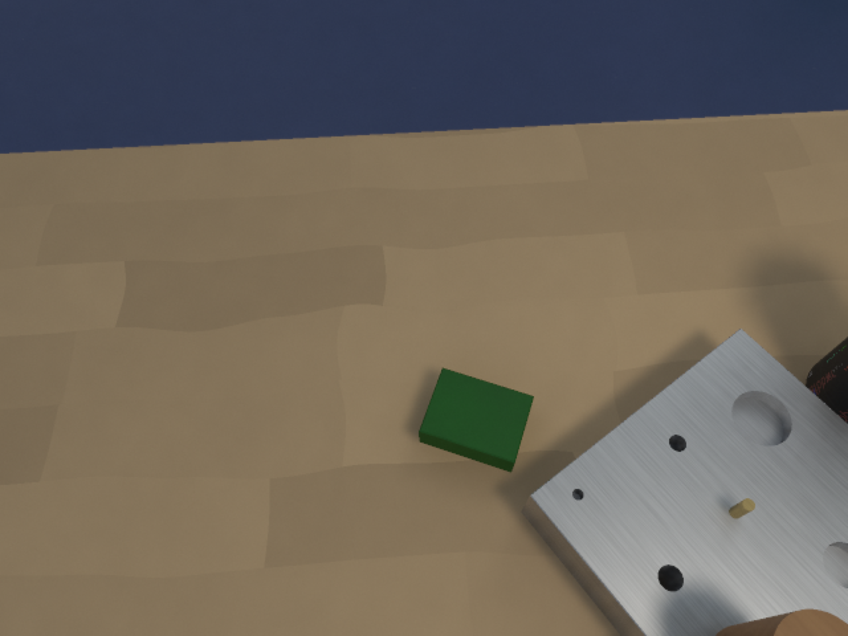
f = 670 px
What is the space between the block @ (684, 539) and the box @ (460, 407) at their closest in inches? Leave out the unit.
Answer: 0.8
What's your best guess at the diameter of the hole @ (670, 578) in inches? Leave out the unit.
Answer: 0.5
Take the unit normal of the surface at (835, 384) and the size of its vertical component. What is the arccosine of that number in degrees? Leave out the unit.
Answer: 90
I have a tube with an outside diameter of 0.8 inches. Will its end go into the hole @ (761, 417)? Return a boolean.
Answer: True
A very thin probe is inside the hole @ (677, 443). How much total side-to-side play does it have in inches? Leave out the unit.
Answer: 0.4
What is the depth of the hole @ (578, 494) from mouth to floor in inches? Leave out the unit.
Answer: 0.3
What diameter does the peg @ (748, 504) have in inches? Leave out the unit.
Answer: 0.2
